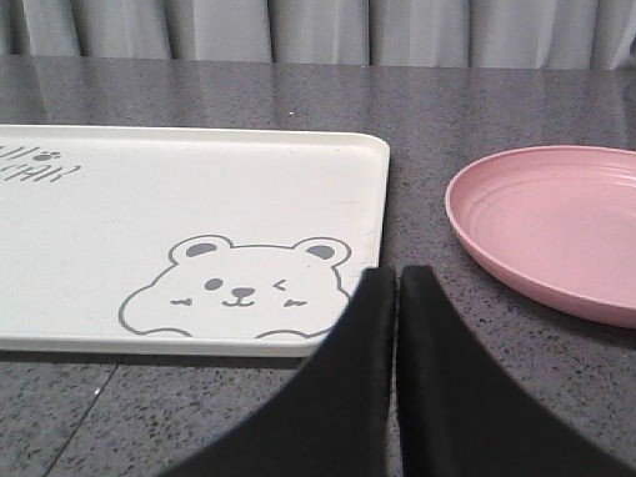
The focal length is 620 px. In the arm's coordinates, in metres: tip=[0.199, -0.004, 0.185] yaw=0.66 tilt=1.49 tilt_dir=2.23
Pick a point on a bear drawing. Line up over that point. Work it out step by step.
Bear drawing: at (226, 290)
Spot straight below the gripper: below the image
Gap right in the image ~ -0.086 m
Gap up in the image ~ 0.168 m
Image right, in the arm's axes = (cos(yaw), sin(yaw)) = (cos(0.66), sin(0.66)) = (0.790, 0.613)
Image up, in the arm's axes = (-sin(yaw), cos(yaw)) = (-0.613, 0.790)
Move = gap right * image right + gap up * image up = -0.086 * (0.790, 0.613) + 0.168 * (-0.613, 0.790) = (-0.171, 0.080) m
Goal = tip + move = (0.199, -0.004) + (-0.171, 0.080) = (0.028, 0.076) m
Distance to move = sqrt((-0.171)**2 + 0.080**2) = 0.189 m
Lined up to begin with (within 0.02 m)? 0.189 >= 0.02, so no
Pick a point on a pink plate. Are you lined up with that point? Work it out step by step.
Pink plate: at (622, 239)
Spot straight below the gripper: below the image
Gap right in the image ~ 0.140 m
Gap up in the image ~ 0.221 m
Image right, in the arm's axes = (cos(yaw), sin(yaw)) = (cos(0.66), sin(0.66)) = (0.790, 0.613)
Image up, in the arm's axes = (-sin(yaw), cos(yaw)) = (-0.613, 0.790)
Move = gap right * image right + gap up * image up = 0.140 * (0.790, 0.613) + 0.221 * (-0.613, 0.790) = (-0.025, 0.260) m
Goal = tip + move = (0.199, -0.004) + (-0.025, 0.260) = (0.174, 0.256) m
Distance to move = sqrt((-0.025)**2 + 0.260**2) = 0.261 m
Lined up (within 0.02 m)? 0.261 >= 0.02, so no
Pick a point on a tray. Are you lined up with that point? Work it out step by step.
Tray: at (154, 240)
Spot straight below the gripper: below the image
Gap right in the image ~ -0.142 m
Gap up in the image ~ 0.220 m
Image right, in the arm's axes = (cos(yaw), sin(yaw)) = (cos(0.66), sin(0.66)) = (0.790, 0.613)
Image up, in the arm's axes = (-sin(yaw), cos(yaw)) = (-0.613, 0.790)
Move = gap right * image right + gap up * image up = -0.142 * (0.790, 0.613) + 0.220 * (-0.613, 0.790) = (-0.247, 0.087) m
Goal = tip + move = (0.199, -0.004) + (-0.247, 0.087) = (-0.048, 0.083) m
Distance to move = sqrt((-0.247)**2 + 0.087**2) = 0.262 m
Lined up (within 0.02 m)? 0.262 >= 0.02, so no
